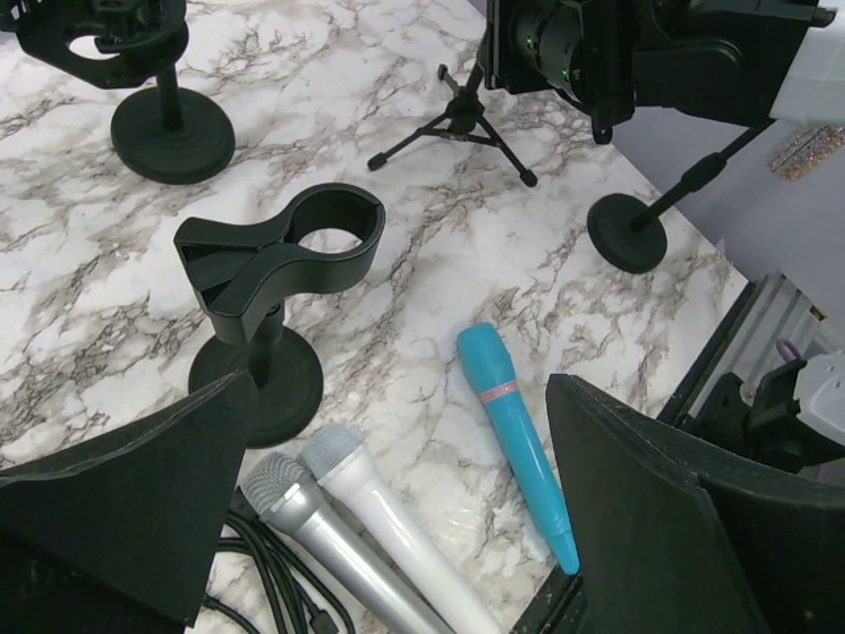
Is the pixel column number of the clip stand at [242, 270] higher than that of the image's centre column? -> No
Are both of these false from the camera's view: 'the white microphone at [338, 458] is right of the gripper' and 'the gripper is left of the white microphone at [338, 458]'? -> Yes
Measuring the gap starting at the white microphone at [338, 458] and ending at the gripper, which direction would the ruler point, from the camera's view, left or right? -> Right
Should the camera pan left to bring the clip stand at [242, 270] to the centre of the shot? -> Yes
